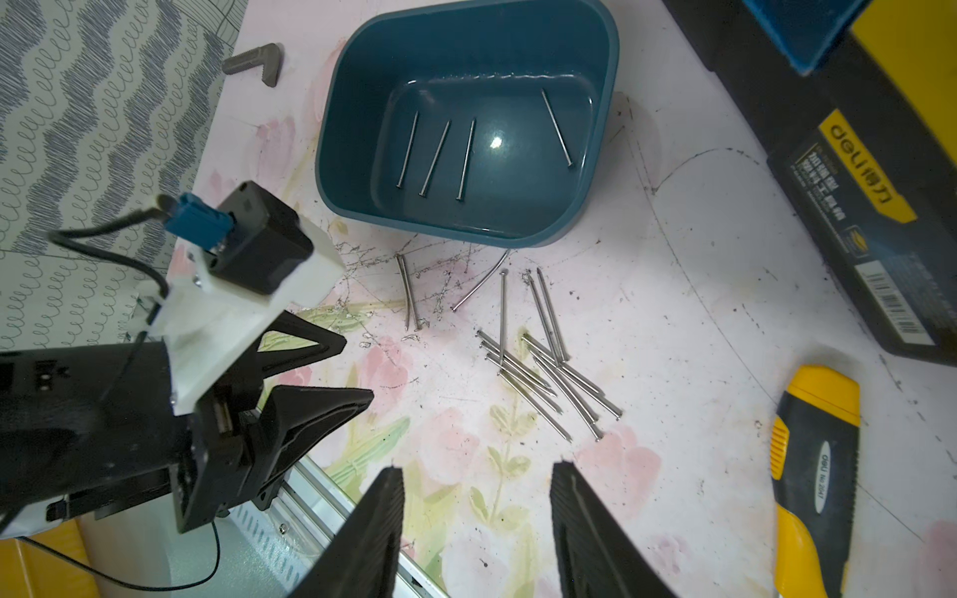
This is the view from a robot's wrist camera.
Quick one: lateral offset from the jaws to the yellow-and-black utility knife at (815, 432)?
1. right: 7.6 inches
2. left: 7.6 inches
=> 1
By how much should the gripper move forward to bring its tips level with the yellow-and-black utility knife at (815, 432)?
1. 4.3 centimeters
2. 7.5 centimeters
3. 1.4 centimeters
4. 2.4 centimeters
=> 2
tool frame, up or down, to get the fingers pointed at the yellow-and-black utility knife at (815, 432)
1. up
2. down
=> 2
